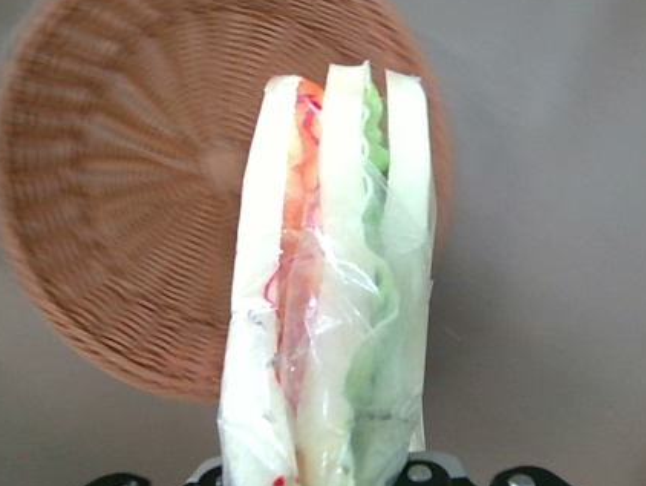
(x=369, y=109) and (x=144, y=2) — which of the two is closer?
(x=369, y=109)

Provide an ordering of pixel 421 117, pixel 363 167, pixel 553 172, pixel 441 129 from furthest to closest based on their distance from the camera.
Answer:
1. pixel 553 172
2. pixel 441 129
3. pixel 421 117
4. pixel 363 167

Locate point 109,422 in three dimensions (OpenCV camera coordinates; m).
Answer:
(-0.158, 0.133, 0.466)

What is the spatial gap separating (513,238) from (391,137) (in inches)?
10.10

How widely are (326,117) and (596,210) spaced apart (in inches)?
11.35

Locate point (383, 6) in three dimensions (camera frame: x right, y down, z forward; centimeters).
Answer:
(3.6, -13.8, 33.8)

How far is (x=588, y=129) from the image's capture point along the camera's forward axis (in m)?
0.381

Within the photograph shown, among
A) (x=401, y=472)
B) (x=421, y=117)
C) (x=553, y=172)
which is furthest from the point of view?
(x=553, y=172)

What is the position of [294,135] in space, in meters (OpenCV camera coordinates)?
(-0.008, -0.030, 0.164)

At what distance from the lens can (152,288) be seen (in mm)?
434

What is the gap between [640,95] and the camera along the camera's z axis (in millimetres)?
373

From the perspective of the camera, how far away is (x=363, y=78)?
175 mm

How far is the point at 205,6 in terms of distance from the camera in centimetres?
40.2

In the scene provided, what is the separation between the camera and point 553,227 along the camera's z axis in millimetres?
393

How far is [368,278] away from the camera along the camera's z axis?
139mm

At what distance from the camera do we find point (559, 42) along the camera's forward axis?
378 mm

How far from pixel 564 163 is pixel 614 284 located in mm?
89

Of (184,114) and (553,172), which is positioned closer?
(553,172)

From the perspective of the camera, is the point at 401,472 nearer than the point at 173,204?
Yes

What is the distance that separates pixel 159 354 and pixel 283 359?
0.982 feet

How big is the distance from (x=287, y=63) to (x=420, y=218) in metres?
0.274

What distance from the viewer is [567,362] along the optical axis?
1.315 feet

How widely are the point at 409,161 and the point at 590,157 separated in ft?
0.889
